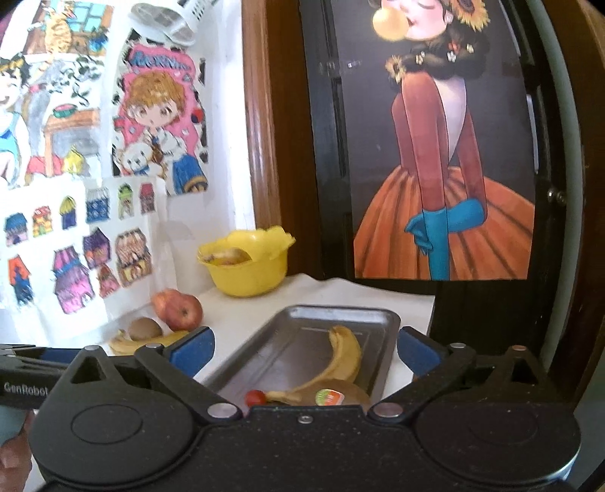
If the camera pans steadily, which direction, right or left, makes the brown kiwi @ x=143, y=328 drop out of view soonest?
right

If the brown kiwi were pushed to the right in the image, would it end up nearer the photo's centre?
yes

